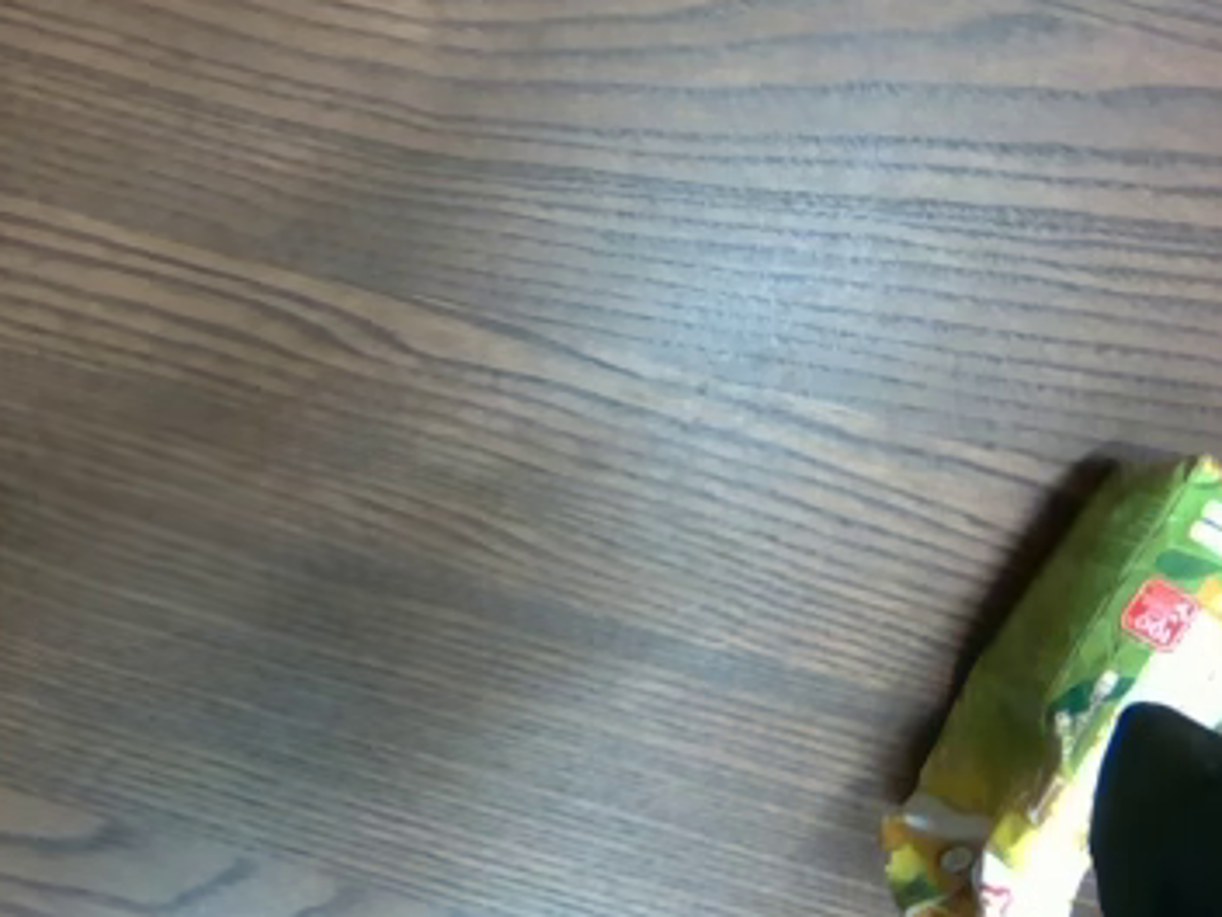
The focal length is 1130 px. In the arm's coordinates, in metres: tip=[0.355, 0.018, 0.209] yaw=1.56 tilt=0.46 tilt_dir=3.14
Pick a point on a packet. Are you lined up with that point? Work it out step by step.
Packet: pixel (1189, 595)
Spot straight below the gripper: (486, 492)
Gap right in the image ≈ 0.166 m
Gap up in the image ≈ -0.018 m
Image right, in the arm's axes = (cos(yaw), sin(yaw)) = (cos(1.56), sin(1.56)) = (0.011, 1.000)
Image up, in the arm's axes = (-sin(yaw), cos(yaw)) = (-1.000, 0.011)
Move = gap right * image right + gap up * image up = 0.166 * (0.011, 1.000) + (-0.018) * (-1.000, 0.011) = (0.020, 0.166) m
Target = tip + move = (0.355, 0.018) + (0.020, 0.166) = (0.375, 0.184) m
Length of the move = sqrt(0.020^2 + 0.166^2) = 0.167 m
Lined up (within 0.02 m)? 0.167 >= 0.02, so no
